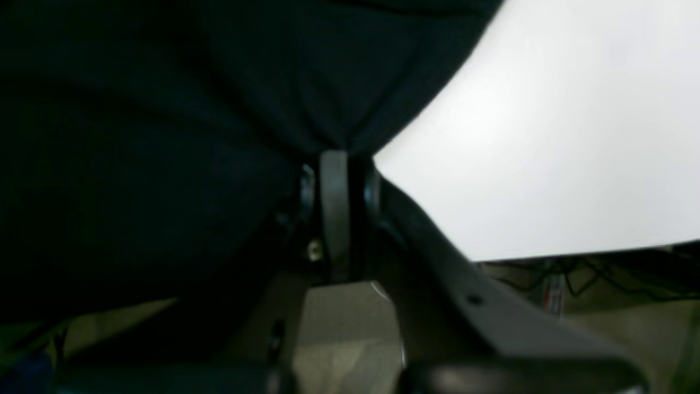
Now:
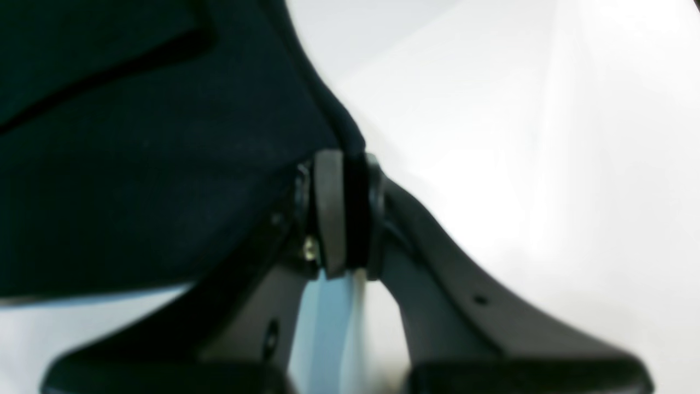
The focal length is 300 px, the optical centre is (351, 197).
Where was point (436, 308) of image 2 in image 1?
on the gripper
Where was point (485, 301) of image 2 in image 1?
on the gripper
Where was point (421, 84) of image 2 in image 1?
out of view
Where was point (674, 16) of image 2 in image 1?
out of view
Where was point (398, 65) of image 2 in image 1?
out of view
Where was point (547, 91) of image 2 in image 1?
out of view
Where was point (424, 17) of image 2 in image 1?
out of view
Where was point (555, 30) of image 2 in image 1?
out of view
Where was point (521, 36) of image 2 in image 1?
out of view
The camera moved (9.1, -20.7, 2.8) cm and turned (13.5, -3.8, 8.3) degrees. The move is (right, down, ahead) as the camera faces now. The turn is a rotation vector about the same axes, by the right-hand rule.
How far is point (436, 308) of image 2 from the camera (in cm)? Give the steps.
Same point in image 1: it moves with the camera, so can't triangulate
Depth by eye ~ 6.4 cm
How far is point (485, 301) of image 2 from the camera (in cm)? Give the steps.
Same point in image 1: it moves with the camera, so can't triangulate
Depth by eye ~ 5.7 cm
